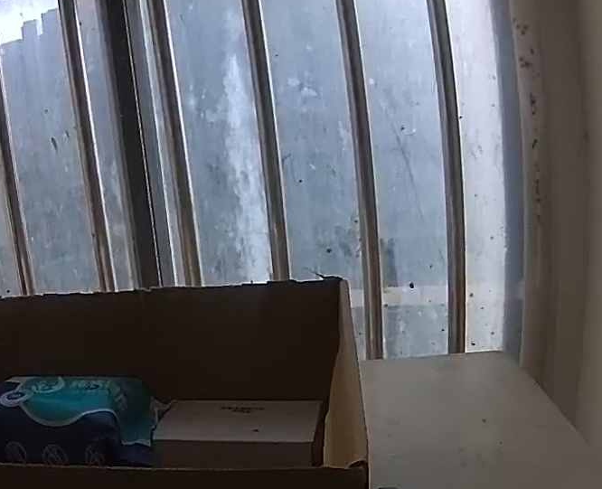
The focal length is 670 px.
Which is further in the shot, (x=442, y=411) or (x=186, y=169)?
(x=186, y=169)

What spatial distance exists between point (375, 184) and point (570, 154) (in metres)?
0.257

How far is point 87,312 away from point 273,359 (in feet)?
0.425

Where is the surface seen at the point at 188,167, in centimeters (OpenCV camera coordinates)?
(-15.1, -10.6, 89.6)

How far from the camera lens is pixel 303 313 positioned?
427 millimetres

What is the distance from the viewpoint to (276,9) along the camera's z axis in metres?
0.833

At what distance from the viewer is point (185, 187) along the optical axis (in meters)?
0.898

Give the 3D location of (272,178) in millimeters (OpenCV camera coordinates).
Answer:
(-35, -85, 861)

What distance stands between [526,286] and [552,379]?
0.131 meters

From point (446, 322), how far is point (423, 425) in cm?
45.1

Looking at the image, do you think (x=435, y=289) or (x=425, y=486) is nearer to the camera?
(x=425, y=486)

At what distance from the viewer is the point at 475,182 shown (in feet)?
2.784

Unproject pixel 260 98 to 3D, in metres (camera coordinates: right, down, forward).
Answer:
(-0.047, -0.186, 0.838)

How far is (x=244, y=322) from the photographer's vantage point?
42.9 cm

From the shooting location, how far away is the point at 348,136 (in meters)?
0.858

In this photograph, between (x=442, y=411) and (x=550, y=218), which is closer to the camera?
(x=442, y=411)

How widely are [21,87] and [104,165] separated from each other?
18.0 centimetres

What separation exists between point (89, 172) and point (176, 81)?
0.592 feet

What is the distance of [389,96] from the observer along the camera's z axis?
2.758ft

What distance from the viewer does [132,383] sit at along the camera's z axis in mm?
413

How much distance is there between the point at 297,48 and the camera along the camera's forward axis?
842 millimetres
